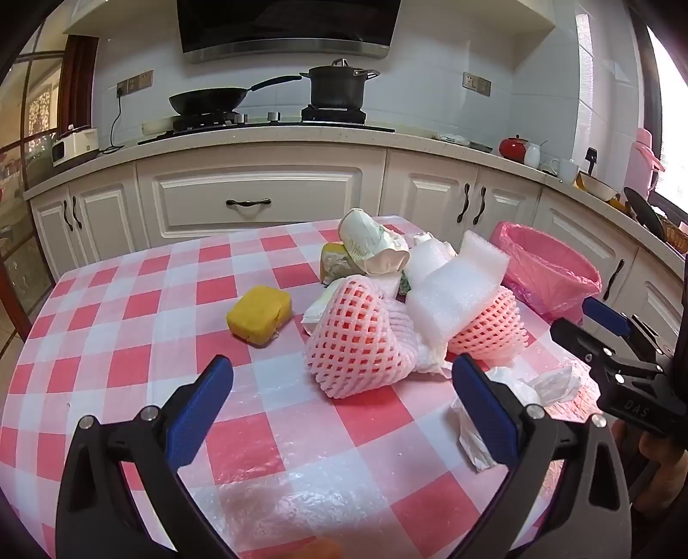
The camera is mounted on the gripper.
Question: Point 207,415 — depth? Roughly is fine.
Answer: about 8 centimetres

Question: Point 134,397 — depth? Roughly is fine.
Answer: about 18 centimetres

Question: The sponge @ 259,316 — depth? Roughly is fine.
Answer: about 25 centimetres

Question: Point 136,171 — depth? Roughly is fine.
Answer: about 56 centimetres

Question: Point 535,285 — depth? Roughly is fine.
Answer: about 34 centimetres

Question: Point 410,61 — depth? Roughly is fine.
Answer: about 89 centimetres

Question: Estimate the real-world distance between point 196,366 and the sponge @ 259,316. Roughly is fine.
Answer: about 8 centimetres

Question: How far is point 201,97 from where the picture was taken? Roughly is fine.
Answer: about 62 centimetres

